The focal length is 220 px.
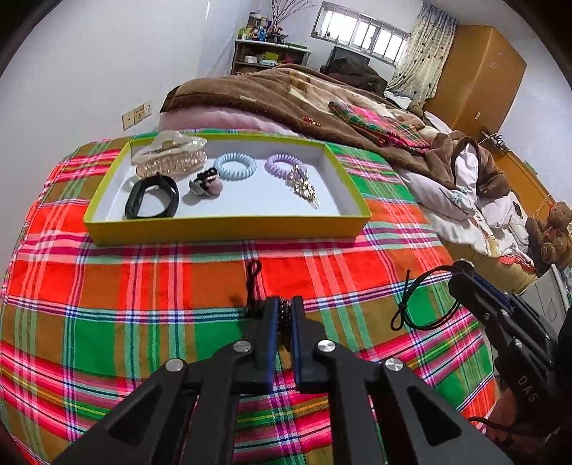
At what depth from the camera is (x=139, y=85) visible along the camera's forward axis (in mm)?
743

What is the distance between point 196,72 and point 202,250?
175.3 centimetres

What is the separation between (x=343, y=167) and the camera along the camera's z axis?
0.260 m

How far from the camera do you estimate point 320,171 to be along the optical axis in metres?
0.297

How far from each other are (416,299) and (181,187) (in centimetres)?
28.6

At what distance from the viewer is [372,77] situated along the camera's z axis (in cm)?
163.3

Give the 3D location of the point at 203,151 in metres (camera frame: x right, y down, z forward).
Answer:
(-0.104, -0.125, 0.260)

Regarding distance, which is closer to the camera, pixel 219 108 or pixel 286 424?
pixel 286 424

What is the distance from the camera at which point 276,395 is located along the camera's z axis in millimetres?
125

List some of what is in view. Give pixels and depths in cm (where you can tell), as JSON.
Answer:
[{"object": "dark beaded bracelet", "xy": [283, 322]}, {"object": "black band", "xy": [152, 197]}, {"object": "purple coil tie", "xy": [285, 167]}, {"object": "blue coil tie", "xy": [235, 166]}, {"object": "gold brooch", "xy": [304, 186], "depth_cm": 26.1}, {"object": "small pink clip", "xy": [207, 183], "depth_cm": 21.2}]

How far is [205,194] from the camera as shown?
0.217 meters

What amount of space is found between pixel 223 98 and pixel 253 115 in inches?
3.26

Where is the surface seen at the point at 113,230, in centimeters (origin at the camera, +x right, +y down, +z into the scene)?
(-14.2, -1.4, 14.5)

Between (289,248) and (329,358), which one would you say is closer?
(329,358)

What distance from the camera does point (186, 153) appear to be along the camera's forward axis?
21.3cm

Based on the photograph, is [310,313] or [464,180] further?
[464,180]

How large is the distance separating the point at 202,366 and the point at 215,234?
5.00 inches

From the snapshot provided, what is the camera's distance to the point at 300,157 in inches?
11.82
